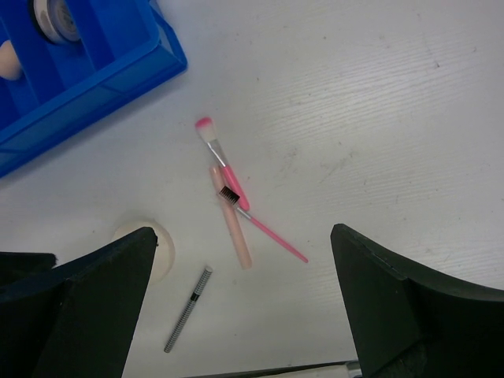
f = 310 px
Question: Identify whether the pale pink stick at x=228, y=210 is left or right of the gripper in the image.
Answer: left

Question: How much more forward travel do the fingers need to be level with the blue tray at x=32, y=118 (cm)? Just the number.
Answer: 19.1

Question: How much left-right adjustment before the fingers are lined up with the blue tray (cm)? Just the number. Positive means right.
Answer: -23.0

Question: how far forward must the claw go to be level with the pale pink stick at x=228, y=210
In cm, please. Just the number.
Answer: 14.2

